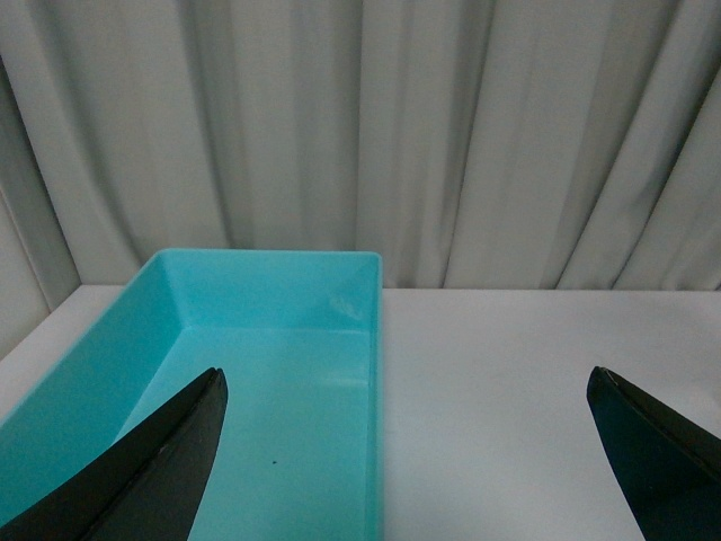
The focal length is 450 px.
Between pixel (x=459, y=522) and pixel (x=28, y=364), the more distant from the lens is pixel (x=28, y=364).
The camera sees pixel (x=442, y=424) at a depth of 415 mm.
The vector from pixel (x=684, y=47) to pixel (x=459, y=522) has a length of 482 mm.
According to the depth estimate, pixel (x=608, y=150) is 506 mm from the camera.
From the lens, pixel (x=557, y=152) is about 487 mm away.
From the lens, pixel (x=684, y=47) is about 433 mm away.
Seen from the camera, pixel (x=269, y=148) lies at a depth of 495 mm.
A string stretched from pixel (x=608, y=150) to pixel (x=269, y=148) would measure 382 mm.
